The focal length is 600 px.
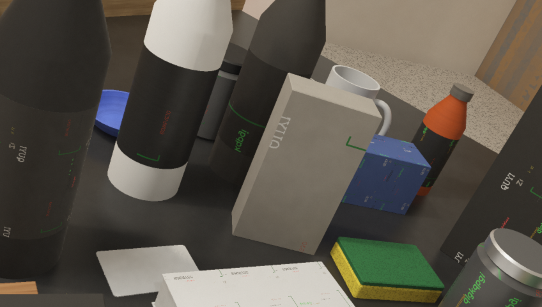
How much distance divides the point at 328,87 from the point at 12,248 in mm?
309

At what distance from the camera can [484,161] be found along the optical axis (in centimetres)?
107.0

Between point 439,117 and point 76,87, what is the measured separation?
0.54 meters

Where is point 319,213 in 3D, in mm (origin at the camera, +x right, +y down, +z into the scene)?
(49, 61, 604)

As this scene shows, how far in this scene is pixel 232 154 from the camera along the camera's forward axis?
0.68 meters

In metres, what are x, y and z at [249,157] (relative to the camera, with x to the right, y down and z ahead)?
(-0.024, 0.004, 0.679)

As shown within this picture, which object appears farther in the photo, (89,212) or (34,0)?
(89,212)

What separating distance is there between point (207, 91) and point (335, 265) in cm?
22.7

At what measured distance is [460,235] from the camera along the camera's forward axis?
0.72 metres

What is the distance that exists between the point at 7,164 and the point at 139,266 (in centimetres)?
15.8

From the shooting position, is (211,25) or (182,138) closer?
(211,25)

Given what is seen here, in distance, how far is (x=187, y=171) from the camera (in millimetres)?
684

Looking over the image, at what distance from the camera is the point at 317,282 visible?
1.768 feet

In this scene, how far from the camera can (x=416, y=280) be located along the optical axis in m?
0.61

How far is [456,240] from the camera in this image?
0.72 meters

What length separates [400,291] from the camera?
23.83 inches

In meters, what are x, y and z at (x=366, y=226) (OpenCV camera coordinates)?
(0.115, 0.088, 0.722)

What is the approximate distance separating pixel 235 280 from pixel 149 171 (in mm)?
155

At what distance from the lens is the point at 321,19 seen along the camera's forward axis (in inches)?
24.62

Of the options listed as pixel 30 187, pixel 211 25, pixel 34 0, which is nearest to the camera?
pixel 34 0

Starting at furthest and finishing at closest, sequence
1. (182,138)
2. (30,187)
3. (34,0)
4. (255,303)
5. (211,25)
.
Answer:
(182,138) > (211,25) > (255,303) > (30,187) > (34,0)

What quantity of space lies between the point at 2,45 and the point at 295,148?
0.903 feet

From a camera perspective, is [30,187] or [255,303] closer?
[30,187]
